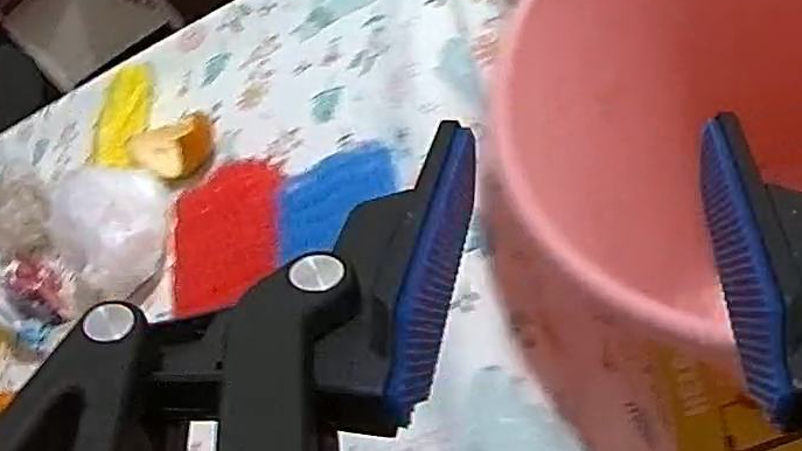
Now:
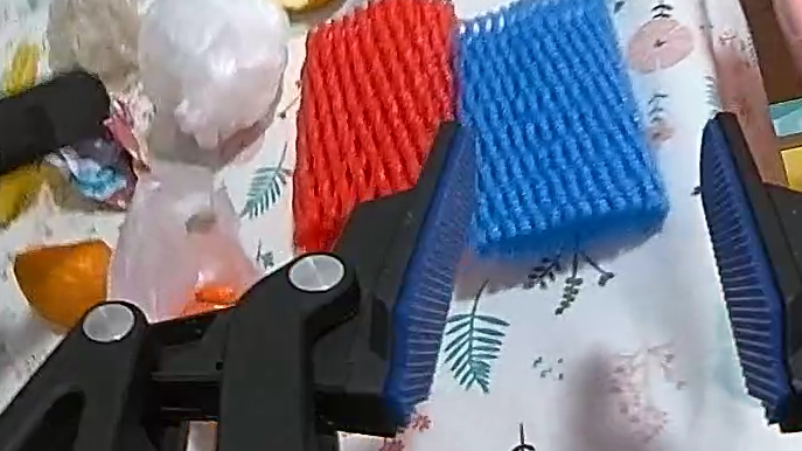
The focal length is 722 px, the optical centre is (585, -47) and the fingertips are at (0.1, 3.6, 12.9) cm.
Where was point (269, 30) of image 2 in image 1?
[148, 202]
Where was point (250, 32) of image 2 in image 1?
[132, 205]
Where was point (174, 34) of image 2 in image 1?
[73, 212]
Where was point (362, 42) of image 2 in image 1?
[211, 207]
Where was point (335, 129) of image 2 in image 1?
[197, 282]
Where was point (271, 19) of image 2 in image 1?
[148, 192]
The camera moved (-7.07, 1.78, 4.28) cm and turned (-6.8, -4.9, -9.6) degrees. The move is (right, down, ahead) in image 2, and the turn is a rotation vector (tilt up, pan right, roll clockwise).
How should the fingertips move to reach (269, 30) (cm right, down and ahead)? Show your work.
In image 1: (148, 202)
Lens distortion: too large to triangulate
Estimated depth ~ 26.2 cm
Right of the camera ~ -12.4 cm
Down from the camera ~ 3.0 cm
Offset = (right, down, depth) - fingertips = (-12.4, 3.0, 26.2) - (0.1, 3.6, 12.9) = (-12.5, -0.6, 13.3) cm
Between the fingers? no
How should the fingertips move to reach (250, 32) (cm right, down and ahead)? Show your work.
In image 1: (132, 205)
Lens distortion: too large to triangulate
Estimated depth ~ 25.4 cm
Right of the camera ~ -12.9 cm
Down from the camera ~ 3.0 cm
Offset = (right, down, depth) - fingertips = (-12.9, 3.0, 25.4) - (0.1, 3.6, 12.9) = (-13.0, -0.6, 12.5) cm
Between the fingers? no
